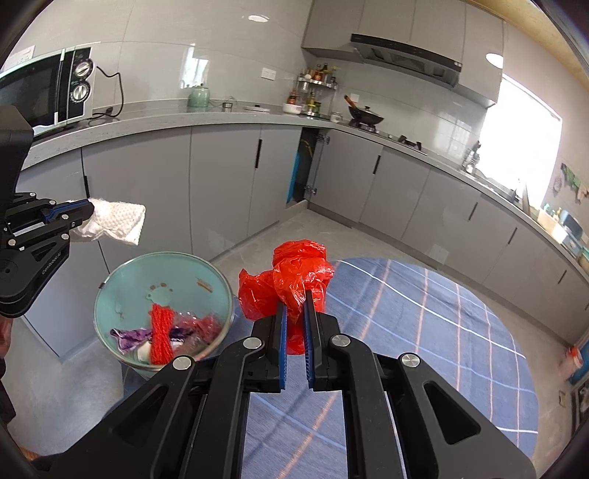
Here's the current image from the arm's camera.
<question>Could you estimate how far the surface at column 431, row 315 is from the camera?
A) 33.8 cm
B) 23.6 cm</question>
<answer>A</answer>
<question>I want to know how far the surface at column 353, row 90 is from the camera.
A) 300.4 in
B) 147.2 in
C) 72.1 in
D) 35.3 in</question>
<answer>C</answer>
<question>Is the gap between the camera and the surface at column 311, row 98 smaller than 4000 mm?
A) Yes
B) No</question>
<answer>A</answer>
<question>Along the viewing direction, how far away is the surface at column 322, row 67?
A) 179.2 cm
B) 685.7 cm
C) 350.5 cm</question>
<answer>A</answer>
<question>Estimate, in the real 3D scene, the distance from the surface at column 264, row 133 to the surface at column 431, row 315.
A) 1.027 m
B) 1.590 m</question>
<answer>A</answer>
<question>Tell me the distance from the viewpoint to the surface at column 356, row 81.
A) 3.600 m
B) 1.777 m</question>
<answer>B</answer>
